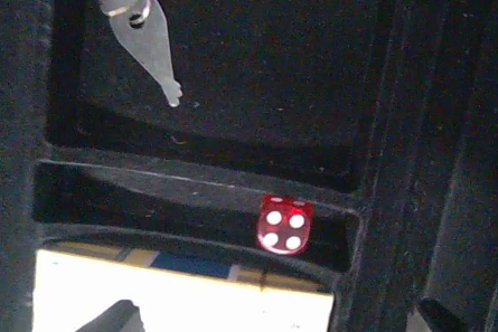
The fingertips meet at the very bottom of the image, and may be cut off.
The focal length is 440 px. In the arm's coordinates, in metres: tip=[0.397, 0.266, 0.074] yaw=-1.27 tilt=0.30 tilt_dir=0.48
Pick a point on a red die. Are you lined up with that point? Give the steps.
Red die: pixel (285, 217)
Going straight down, the gripper lands at: (283, 253)
Error right in the image ~ 0.000 m
Error up in the image ~ 0.011 m
Image right, in the arm's axes = (cos(yaw), sin(yaw)) = (cos(-1.27), sin(-1.27)) = (0.296, -0.955)
Image up, in the arm's axes = (-sin(yaw), cos(yaw)) = (0.955, 0.296)
Move = error right * image right + error up * image up = 0.000 * (0.296, -0.955) + 0.011 * (0.955, 0.296) = (0.011, 0.003) m
New position = tip + move = (0.397, 0.266) + (0.011, 0.003) = (0.408, 0.269) m
Length of the move = sqrt(0.011**2 + 0.003**2) = 0.011 m
Lined up (within 0.02 m)? 0.011 < 0.02, so yes
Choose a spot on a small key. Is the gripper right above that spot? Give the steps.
Small key: pixel (143, 37)
Going straight down, the gripper lands at: (283, 253)
Error right in the image ~ -0.046 m
Error up in the image ~ 0.067 m
Image right, in the arm's axes = (cos(yaw), sin(yaw)) = (cos(-1.27), sin(-1.27)) = (0.296, -0.955)
Image up, in the arm's axes = (-sin(yaw), cos(yaw)) = (0.955, 0.296)
Move = error right * image right + error up * image up = -0.046 * (0.296, -0.955) + 0.067 * (0.955, 0.296) = (0.050, 0.064) m
New position = tip + move = (0.397, 0.266) + (0.050, 0.064) = (0.447, 0.330) m
Length of the move = sqrt(0.050**2 + 0.064**2) = 0.081 m
Lined up (within 0.02 m)? 0.081 >= 0.02, so no
